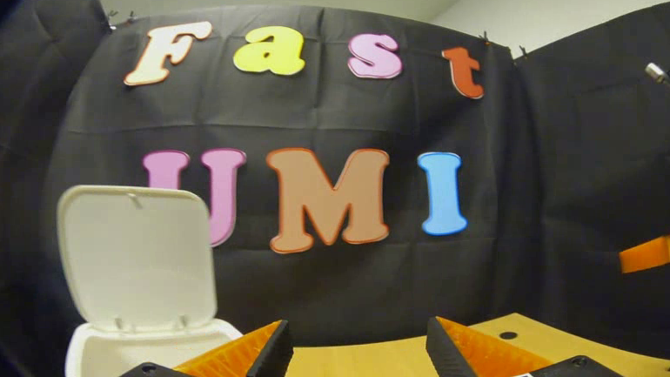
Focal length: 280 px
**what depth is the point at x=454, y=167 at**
786 mm

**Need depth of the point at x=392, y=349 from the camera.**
603 mm

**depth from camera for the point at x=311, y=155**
707 mm

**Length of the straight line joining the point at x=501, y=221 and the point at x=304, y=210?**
624 mm

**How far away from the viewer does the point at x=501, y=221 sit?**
769 mm

